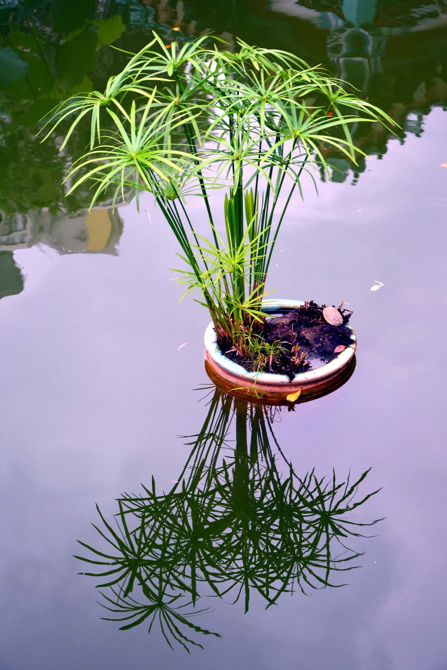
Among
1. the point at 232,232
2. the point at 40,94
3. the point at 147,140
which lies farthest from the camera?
the point at 40,94

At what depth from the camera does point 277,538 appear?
5.67ft

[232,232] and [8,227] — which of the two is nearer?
[232,232]

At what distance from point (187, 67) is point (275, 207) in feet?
6.77

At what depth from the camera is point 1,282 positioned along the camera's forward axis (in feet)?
9.27

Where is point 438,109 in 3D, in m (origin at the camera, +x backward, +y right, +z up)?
(-3.79, 1.43, 1.50)

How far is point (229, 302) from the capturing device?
2035mm

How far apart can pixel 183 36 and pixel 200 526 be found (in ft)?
14.4

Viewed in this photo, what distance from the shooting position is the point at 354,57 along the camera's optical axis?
432cm

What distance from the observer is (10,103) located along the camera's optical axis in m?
4.18

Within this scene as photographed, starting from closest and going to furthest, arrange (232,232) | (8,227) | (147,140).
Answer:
(147,140) < (232,232) < (8,227)

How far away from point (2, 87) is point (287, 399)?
3.70m

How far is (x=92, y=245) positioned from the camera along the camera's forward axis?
9.98ft

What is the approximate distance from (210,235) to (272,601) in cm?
191

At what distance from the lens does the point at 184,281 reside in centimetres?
233

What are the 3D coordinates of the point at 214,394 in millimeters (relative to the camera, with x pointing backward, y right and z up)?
(-2193, -35, -232)

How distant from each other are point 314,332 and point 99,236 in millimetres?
1448

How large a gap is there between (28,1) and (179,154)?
458 cm

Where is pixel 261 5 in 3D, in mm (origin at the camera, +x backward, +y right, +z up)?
(-5102, 339, 2965)

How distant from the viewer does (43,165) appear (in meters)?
3.58

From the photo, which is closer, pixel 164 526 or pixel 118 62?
pixel 164 526

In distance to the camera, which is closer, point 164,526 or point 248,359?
point 164,526

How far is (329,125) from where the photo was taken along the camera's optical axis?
5.36 ft
